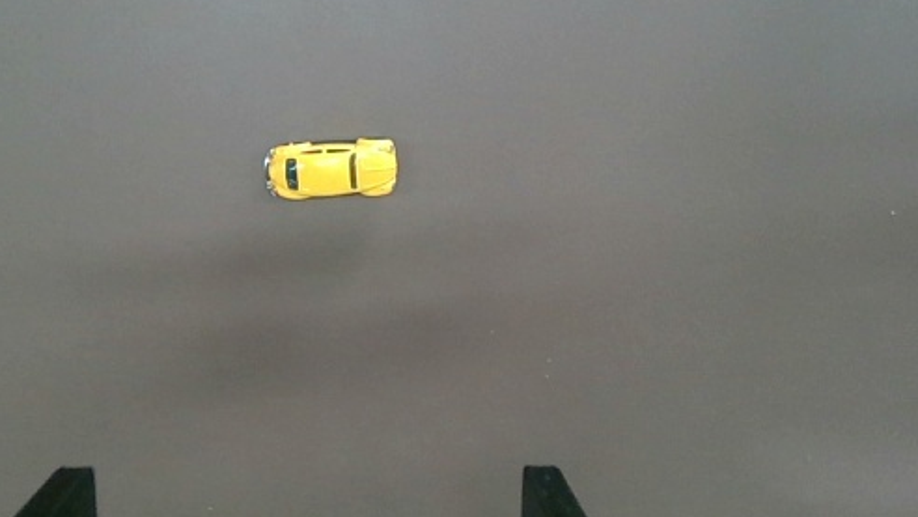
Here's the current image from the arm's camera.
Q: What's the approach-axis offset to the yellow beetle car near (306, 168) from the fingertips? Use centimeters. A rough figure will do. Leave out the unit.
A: 43
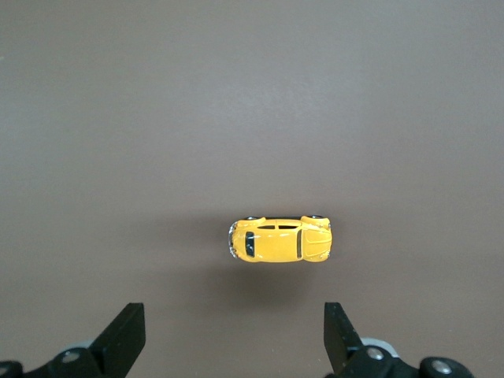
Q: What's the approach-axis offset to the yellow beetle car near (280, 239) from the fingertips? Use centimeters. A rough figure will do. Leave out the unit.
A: 14
